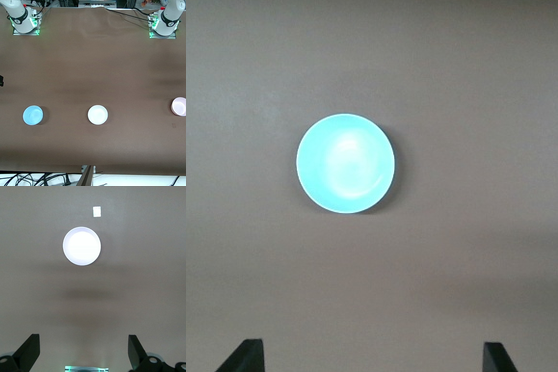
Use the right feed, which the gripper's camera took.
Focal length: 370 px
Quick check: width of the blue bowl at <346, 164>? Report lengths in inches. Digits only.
4.9
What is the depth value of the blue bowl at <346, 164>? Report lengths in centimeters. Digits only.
48.8
